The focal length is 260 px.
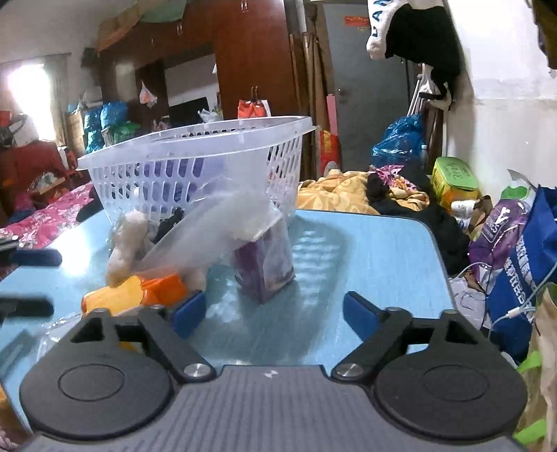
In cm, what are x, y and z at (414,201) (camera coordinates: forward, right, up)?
(88.3, 53.0, 12.7)

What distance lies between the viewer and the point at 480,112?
0.701 m

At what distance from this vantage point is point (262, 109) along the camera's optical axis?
217.2cm

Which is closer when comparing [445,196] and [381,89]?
[445,196]

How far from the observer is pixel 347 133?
7.749 feet

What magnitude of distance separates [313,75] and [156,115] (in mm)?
1955

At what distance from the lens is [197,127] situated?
372 millimetres

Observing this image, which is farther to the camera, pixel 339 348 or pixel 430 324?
pixel 339 348

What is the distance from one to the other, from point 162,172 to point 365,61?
256.0 centimetres

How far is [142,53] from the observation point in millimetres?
2199

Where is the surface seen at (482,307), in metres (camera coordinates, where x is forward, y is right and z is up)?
(0.489, 0.531, -0.188)

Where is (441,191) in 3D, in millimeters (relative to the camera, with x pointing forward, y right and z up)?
(881, 668, 175)

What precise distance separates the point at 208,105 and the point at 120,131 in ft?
3.560

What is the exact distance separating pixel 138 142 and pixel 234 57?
89.85 inches

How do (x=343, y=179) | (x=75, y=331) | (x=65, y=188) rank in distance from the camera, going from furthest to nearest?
(x=65, y=188), (x=343, y=179), (x=75, y=331)

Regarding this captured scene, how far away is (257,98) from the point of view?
2193mm

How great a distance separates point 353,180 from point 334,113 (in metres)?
1.595

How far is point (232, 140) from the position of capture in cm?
16.9

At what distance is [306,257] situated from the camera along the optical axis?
25.6cm

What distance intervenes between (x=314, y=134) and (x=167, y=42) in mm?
1938

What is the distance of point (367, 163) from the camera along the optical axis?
7.972 feet

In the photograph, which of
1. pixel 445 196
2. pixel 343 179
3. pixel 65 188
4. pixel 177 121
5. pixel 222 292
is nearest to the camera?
pixel 222 292
